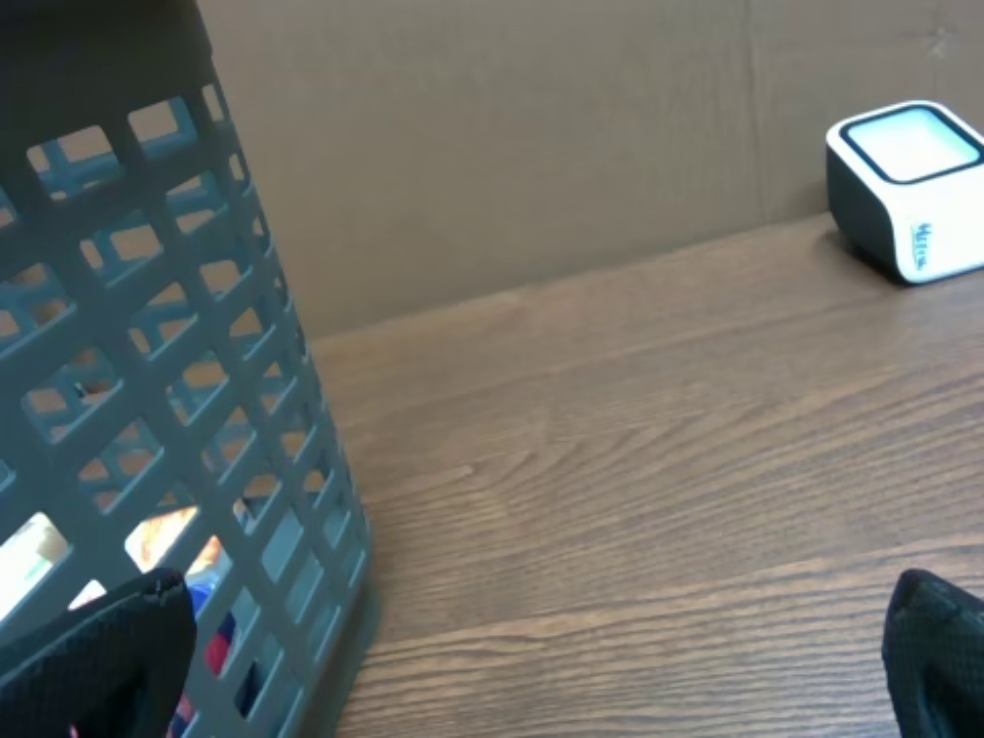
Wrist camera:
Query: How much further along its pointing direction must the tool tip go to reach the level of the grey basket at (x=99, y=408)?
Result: ~0.061 metres
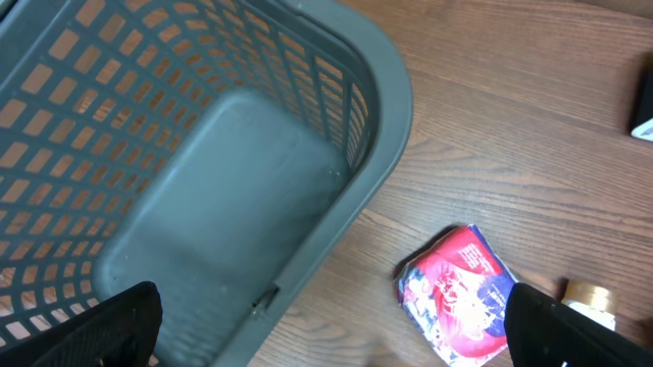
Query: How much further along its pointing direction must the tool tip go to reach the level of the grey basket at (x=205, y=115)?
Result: ~0.393 metres
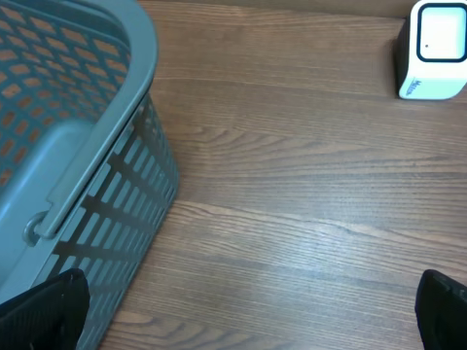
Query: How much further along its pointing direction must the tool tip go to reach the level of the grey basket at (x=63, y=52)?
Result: ~0.270 metres
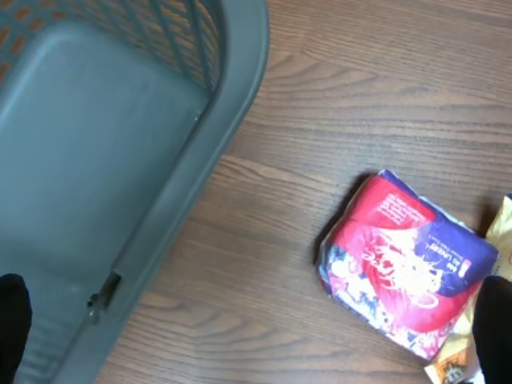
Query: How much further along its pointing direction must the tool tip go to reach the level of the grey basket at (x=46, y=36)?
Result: ~0.387 metres
